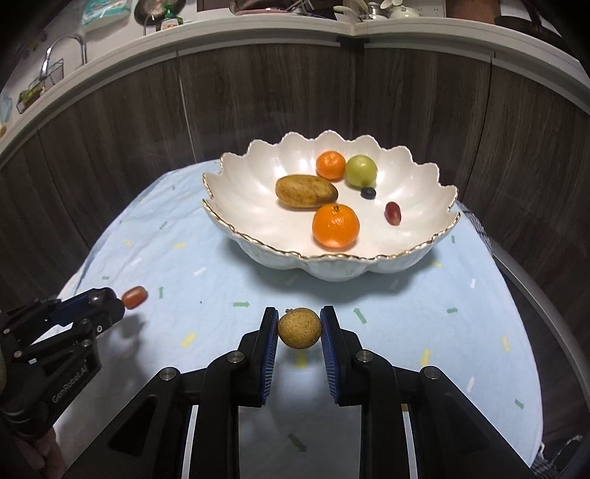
### Depth order question: does point x=328, y=88 come after point x=397, y=177 going away from the camera?
Yes.

### For point x=201, y=160 and point x=173, y=338, whose distance to the camera is larger?
Point x=201, y=160 sits farther back.

### Give me the direct distance from point x=328, y=88 to point x=262, y=146. (Unit: metres)
My estimate is 0.349 m.

### Depth check: which is nearer the camera, point x=330, y=194 or point x=262, y=146?
Point x=330, y=194 is nearer the lens.

### What's the distance from my viewpoint to point x=454, y=96, in metres?
Depth: 0.265 m.

### What is the distance between point x=201, y=160 and point x=330, y=194, measured point to point, in metres?
Just about 0.385 m.

